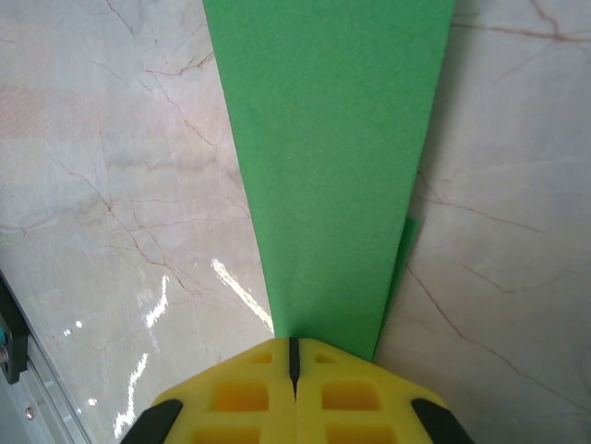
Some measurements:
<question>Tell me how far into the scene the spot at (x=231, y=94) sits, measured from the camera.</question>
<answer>Approximately 8.0 cm</answer>
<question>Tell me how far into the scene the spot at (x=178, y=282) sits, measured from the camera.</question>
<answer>Approximately 12.5 cm</answer>
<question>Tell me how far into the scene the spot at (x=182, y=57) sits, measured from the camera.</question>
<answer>Approximately 10.3 cm</answer>
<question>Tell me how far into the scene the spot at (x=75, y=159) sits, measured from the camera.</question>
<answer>Approximately 15.8 cm</answer>
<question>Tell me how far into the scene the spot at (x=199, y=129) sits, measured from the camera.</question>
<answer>Approximately 10.4 cm</answer>
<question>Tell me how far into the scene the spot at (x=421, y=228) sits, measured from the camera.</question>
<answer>Approximately 6.9 cm</answer>
